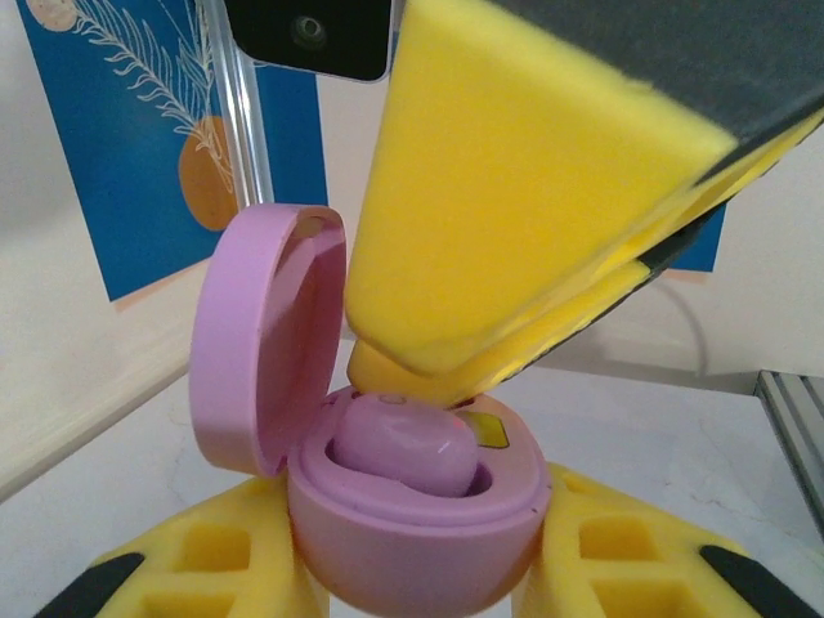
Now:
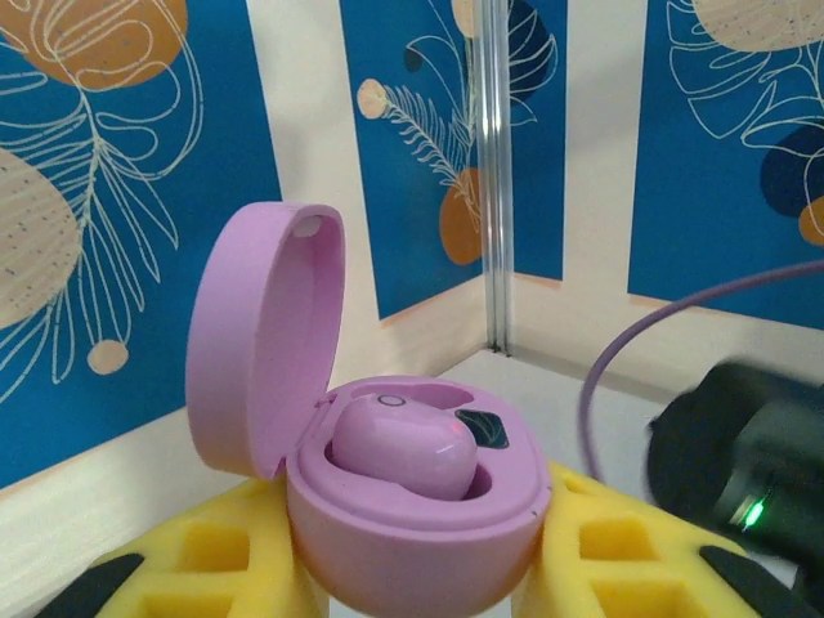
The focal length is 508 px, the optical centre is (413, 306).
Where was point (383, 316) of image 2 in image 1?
[115, 295]
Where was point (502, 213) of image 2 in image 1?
[257, 169]
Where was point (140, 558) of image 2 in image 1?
on the gripper
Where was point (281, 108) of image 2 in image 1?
out of view
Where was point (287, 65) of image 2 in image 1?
out of view
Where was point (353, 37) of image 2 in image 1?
out of view
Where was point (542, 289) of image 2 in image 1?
hidden
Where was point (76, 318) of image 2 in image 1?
out of view
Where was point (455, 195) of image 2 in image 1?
[196, 146]
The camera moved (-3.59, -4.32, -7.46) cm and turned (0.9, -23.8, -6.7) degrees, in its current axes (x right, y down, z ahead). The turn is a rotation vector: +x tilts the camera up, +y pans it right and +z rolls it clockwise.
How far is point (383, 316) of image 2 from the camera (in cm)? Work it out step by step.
Same point in image 1: (115, 295)
Lens distortion: small
Corrected for the turn = (115, 295) rotated by (-0.9, 23.8, 6.7) degrees = (356, 285)
Parallax in y = 285 − 316 = -31 px
Pixels from centre = 285 − 306 = -21 px
Depth = (focal length × move down − pixels from centre × move ahead) / parallax = (508 × (-4.32) − (-21) × (-7.46)) / (-31) = (-2194.56 − 156.66) / (-31) = -2351.22 / (-31) = 75.8 cm
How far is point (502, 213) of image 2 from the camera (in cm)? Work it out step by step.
Same point in image 1: (257, 169)
Lens distortion: small
Corrected for the turn = (257, 169) rotated by (-0.9, 23.8, 6.7) degrees = (489, 177)
Parallax in y = 177 − 213 = -36 px
Pixels from centre = 177 − 306 = -129 px
Depth = (focal length × move down − pixels from centre × move ahead) / parallax = (508 × (-4.32) − (-129) × (-7.46)) / (-36) = (-2194.56 − 962.34) / (-36) = -3156.9 / (-36) = 87.7 cm
